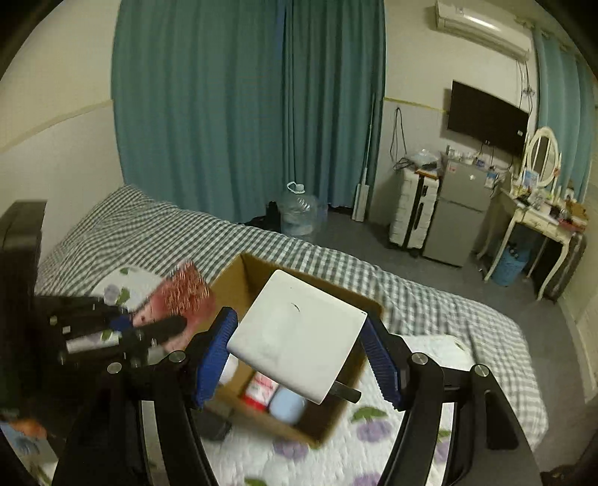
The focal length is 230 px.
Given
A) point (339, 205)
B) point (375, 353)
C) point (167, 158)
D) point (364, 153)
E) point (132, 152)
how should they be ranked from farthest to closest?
1. point (339, 205)
2. point (364, 153)
3. point (167, 158)
4. point (132, 152)
5. point (375, 353)

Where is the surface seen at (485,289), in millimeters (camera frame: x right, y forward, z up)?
(1434, 1330, -296)

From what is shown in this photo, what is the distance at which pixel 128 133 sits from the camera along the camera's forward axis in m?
0.79

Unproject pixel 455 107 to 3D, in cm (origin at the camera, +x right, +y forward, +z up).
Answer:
(120.2, 120.0, 110.5)

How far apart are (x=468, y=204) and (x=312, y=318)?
5.664 ft

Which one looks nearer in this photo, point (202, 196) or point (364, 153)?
point (202, 196)

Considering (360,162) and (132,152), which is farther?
(360,162)

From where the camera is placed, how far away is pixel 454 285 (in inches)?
55.19

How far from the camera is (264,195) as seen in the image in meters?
2.05

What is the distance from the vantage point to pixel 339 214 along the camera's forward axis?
226.3 centimetres

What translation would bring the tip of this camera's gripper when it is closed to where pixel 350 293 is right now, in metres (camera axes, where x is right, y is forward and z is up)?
(0.065, 0.158, -0.018)

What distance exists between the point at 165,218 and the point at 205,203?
0.88 metres

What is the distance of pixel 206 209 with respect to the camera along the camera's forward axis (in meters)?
1.48

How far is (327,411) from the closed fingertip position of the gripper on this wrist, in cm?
22.4

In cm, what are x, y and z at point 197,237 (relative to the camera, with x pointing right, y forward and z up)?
(-26.3, 55.7, 3.5)

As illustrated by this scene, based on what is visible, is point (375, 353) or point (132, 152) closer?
point (375, 353)

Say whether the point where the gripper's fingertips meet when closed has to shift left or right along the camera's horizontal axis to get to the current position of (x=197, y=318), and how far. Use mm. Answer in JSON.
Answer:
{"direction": "left", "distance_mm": 93}

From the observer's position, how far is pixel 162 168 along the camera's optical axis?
107.1cm

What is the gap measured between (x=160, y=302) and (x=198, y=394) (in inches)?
5.97

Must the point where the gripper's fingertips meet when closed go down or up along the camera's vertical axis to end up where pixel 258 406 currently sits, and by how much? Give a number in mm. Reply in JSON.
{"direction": "down", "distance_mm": 174}

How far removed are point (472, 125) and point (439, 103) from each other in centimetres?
32.0

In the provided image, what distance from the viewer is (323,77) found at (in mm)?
1632

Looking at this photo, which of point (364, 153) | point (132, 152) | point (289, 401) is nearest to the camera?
point (289, 401)

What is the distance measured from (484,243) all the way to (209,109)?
240.7cm

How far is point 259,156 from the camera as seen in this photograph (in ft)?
5.99

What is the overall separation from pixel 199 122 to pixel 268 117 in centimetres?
78.3

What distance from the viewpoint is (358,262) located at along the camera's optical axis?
47.9 centimetres
